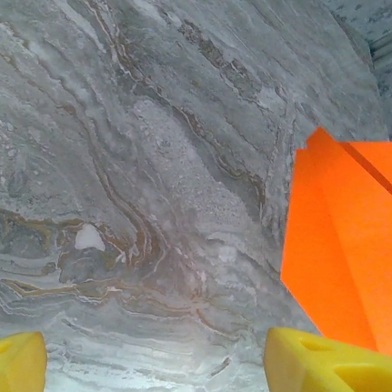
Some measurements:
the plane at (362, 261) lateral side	right
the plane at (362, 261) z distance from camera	22.9 centimetres
